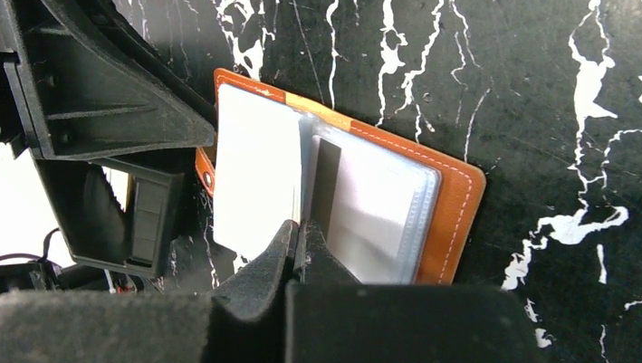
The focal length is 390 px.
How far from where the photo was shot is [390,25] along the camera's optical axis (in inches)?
5.57

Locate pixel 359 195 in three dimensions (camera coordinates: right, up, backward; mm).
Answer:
(15, -5, -154)

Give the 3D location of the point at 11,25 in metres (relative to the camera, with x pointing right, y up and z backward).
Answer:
(-0.124, 0.062, -0.155)

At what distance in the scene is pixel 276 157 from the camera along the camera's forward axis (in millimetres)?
186

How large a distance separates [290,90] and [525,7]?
10.9 centimetres

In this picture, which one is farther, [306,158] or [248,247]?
[248,247]

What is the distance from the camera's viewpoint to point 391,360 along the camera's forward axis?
0.030 meters

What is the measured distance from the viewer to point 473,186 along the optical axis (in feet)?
0.421

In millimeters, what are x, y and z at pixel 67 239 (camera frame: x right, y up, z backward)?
(-199, -45, -304)

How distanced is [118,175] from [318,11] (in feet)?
0.758

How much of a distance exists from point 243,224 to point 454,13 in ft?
0.485

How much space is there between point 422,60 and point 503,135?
38 millimetres

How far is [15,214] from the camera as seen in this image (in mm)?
713

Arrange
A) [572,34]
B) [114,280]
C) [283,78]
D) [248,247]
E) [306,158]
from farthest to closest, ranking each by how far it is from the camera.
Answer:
1. [114,280]
2. [248,247]
3. [283,78]
4. [306,158]
5. [572,34]

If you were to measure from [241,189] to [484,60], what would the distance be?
0.449 feet

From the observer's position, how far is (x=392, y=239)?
0.485 feet

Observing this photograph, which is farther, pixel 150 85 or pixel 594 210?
pixel 150 85

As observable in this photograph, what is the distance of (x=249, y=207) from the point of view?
209mm

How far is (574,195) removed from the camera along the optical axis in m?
0.110

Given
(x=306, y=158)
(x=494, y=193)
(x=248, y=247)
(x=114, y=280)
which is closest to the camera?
(x=494, y=193)

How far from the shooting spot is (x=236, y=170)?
21.1 centimetres

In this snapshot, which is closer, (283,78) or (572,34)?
(572,34)

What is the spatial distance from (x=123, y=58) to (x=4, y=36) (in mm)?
44
